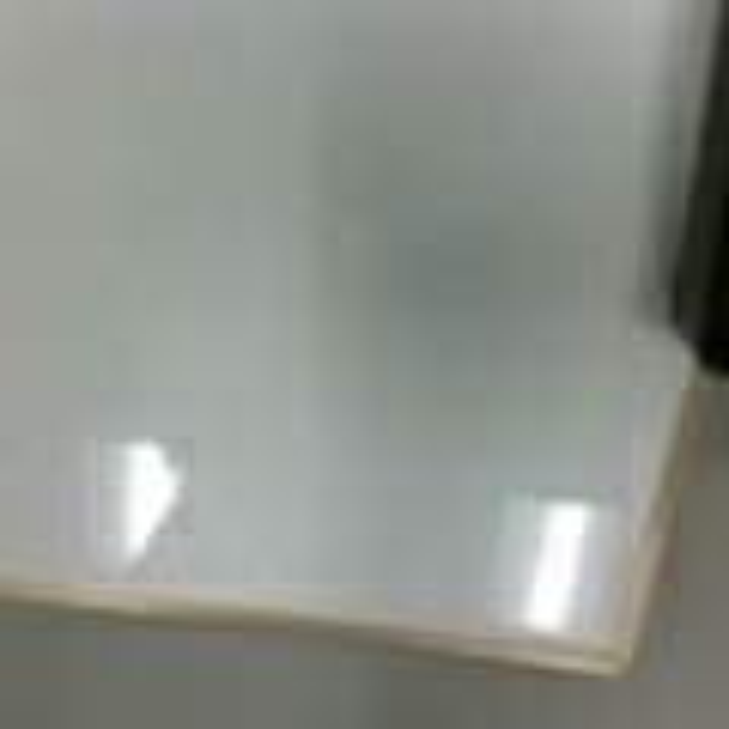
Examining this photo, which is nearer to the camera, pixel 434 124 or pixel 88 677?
pixel 434 124

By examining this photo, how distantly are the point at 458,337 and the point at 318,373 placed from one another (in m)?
0.036

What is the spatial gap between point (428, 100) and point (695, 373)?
0.308ft

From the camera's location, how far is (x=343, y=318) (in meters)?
0.226

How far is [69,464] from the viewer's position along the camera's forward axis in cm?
24.7

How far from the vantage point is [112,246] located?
22.1 centimetres

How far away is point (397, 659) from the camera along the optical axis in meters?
0.290

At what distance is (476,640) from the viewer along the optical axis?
10.54 inches

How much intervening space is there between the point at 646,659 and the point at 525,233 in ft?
0.465

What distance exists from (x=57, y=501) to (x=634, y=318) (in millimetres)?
160

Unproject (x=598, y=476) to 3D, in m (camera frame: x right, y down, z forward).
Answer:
(0.054, 0.022, 0.244)

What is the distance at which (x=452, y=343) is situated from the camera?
0.751 feet

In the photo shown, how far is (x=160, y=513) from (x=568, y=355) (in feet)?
0.386

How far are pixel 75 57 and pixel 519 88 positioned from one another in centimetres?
9.7

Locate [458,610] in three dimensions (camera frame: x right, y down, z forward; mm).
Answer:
(18, 62, 264)

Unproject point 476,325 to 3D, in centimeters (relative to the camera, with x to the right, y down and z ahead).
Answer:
(2.0, -1.7, 22.7)

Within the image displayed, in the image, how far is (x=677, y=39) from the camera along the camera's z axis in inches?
7.81

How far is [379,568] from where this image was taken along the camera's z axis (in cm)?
25.8

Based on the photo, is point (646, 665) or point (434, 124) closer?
point (434, 124)

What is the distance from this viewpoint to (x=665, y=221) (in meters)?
0.216
